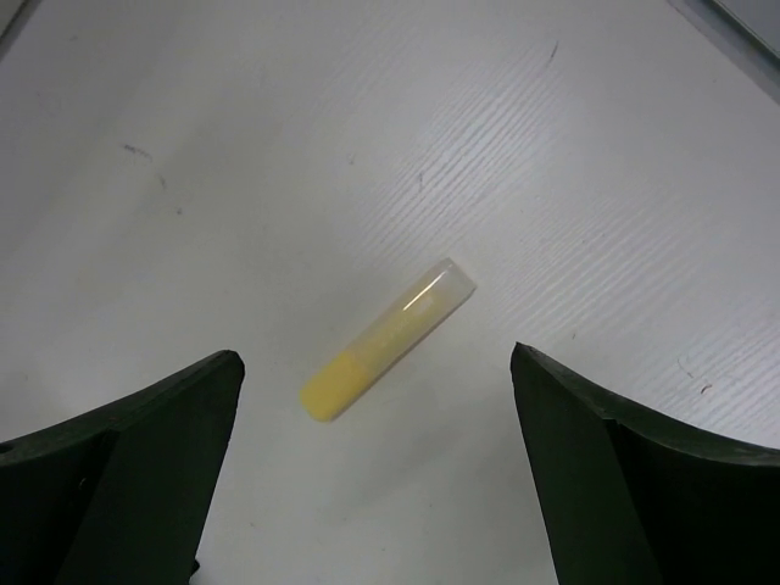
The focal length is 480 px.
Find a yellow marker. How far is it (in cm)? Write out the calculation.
Position in the image: (445, 287)
Opposite edges: (308, 411), (462, 272)
Size in the image = √((462 − 308)² + (411 − 272)²) = 207 px
Physical size ≈ 11.6 cm
Depth = focal length × physical size ÷ size in the image = 480 × 11.6 ÷ 207 = 26.9 cm
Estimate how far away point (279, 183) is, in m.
0.284
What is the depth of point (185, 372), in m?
0.121
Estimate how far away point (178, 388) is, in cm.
10.8
